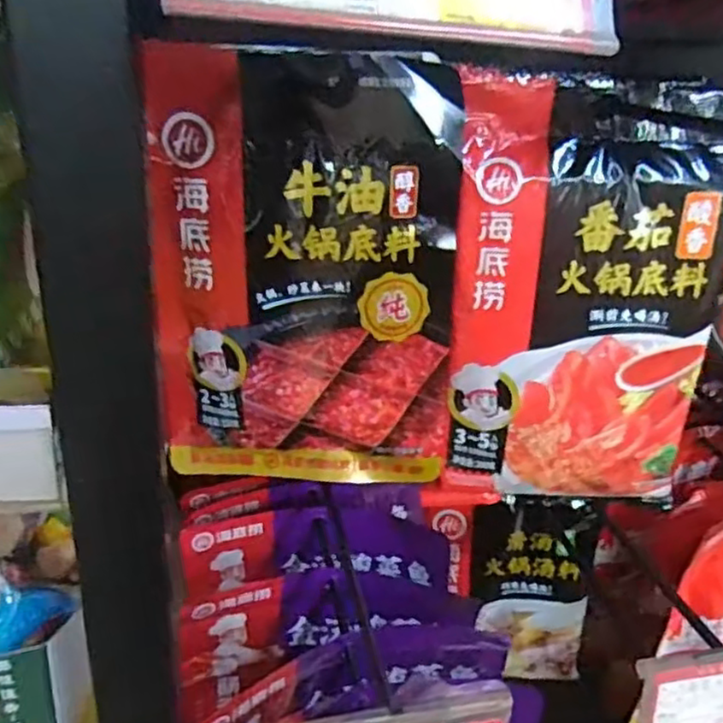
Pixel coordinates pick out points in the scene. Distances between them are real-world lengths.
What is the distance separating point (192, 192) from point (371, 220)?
0.290 ft

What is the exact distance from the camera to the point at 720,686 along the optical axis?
31.5 cm

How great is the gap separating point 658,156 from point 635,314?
0.08 meters

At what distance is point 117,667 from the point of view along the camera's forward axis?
0.878 feet

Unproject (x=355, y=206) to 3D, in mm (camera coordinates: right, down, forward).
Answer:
(-3, -75, 329)

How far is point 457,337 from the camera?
1.184 feet

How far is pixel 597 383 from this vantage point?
368 mm

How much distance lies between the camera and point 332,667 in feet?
1.22

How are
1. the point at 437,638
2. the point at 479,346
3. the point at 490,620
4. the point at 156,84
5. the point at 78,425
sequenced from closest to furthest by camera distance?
the point at 78,425
the point at 156,84
the point at 479,346
the point at 437,638
the point at 490,620

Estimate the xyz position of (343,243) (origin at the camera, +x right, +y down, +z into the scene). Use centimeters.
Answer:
(-0.9, -5.8, 33.6)

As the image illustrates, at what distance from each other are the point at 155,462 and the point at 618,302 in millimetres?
243

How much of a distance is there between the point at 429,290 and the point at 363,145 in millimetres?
79

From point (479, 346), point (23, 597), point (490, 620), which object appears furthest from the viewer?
point (490, 620)

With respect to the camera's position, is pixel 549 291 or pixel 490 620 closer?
pixel 549 291

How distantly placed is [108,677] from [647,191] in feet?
1.06

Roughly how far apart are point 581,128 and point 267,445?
0.24 m

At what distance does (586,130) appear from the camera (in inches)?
13.07

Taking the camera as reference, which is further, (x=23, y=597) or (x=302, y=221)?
(x=302, y=221)

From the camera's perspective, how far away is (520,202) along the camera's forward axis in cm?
33.4

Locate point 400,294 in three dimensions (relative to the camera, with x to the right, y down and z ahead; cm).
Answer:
(2.0, -3.4, 34.7)

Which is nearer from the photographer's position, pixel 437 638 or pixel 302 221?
pixel 302 221

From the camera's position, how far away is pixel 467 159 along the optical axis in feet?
1.08

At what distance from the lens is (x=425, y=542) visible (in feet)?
1.56
